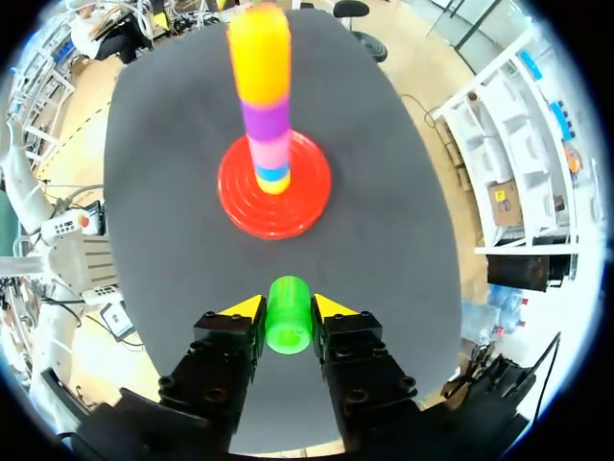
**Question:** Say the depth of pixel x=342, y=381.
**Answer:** 5.2 cm

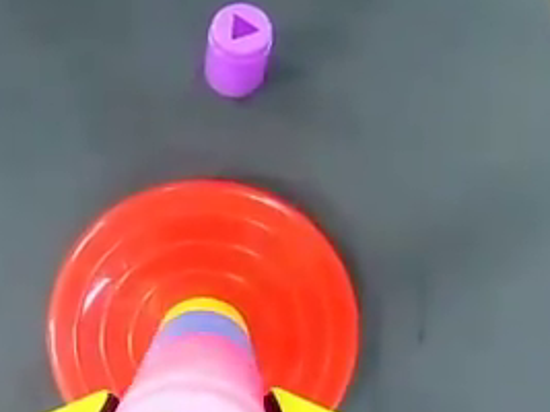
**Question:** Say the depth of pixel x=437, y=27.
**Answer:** 27.6 cm

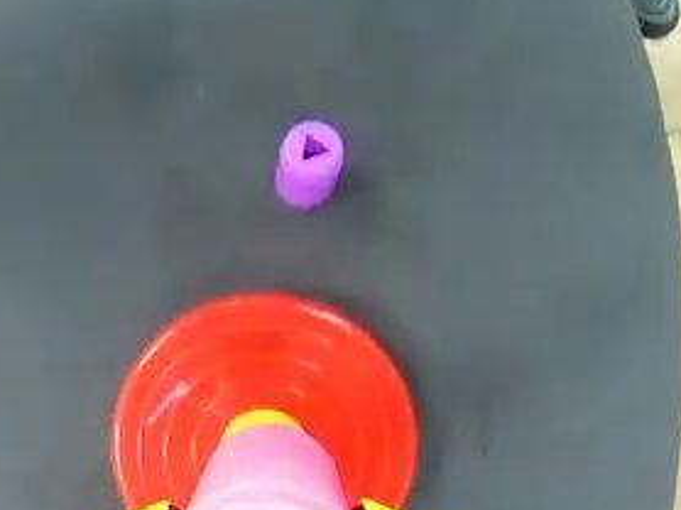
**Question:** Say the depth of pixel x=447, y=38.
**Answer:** 33.9 cm

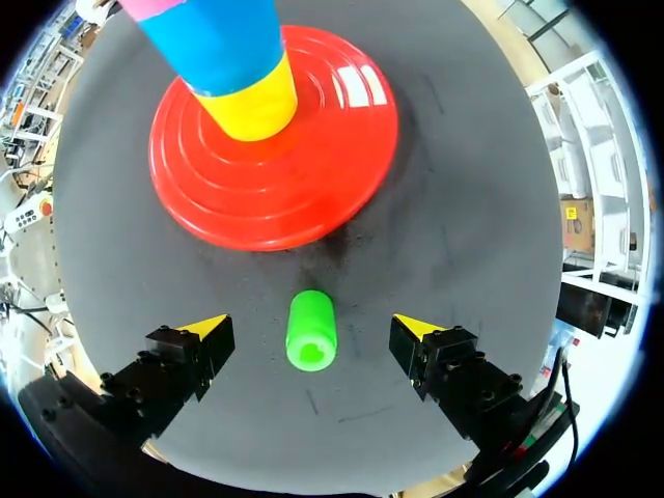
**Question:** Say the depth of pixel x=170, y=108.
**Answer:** 10.5 cm

